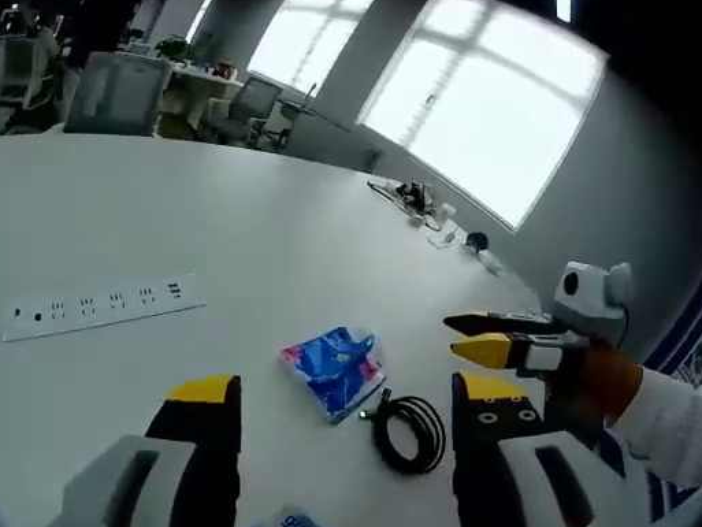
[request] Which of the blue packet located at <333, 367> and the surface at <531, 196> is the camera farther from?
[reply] The surface at <531, 196>.
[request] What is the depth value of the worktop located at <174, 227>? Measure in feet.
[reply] 1.4 ft.
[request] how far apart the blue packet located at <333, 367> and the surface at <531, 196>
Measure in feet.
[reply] 6.8 ft.
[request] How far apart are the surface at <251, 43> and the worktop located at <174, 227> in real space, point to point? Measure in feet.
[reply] 15.2 ft.
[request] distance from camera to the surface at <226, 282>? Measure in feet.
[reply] 1.3 ft.
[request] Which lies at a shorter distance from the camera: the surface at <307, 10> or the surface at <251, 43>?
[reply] The surface at <307, 10>.
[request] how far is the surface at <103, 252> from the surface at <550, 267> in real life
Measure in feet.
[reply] 7.5 ft.
